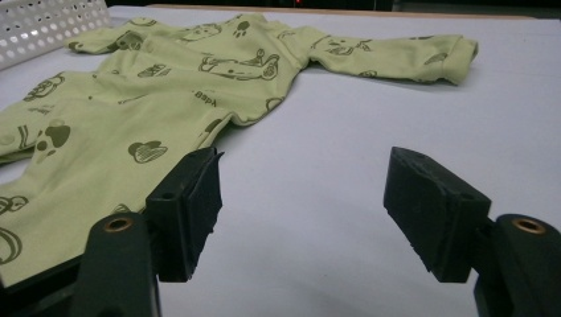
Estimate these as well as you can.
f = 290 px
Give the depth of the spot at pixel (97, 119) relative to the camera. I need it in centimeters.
around 22.7 centimeters
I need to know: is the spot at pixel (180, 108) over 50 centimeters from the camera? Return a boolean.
false
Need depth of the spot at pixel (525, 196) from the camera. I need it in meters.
around 0.157 meters
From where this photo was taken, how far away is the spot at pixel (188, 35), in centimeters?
around 39.8 centimeters
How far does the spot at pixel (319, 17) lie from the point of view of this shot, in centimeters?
around 44.6 centimeters
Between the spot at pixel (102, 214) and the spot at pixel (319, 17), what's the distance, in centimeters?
around 41.0 centimeters
